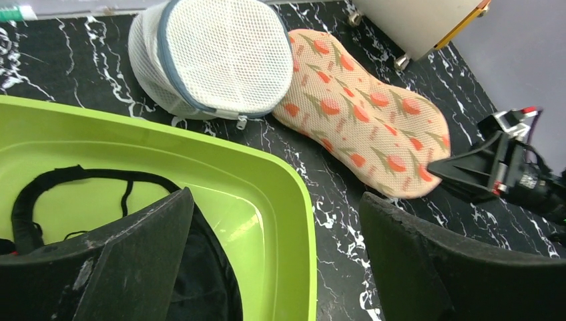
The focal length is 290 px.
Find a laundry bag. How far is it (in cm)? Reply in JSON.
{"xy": [209, 46], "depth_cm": 31.3}
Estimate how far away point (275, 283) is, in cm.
32.7
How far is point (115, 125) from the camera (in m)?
0.274
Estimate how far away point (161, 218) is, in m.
0.110
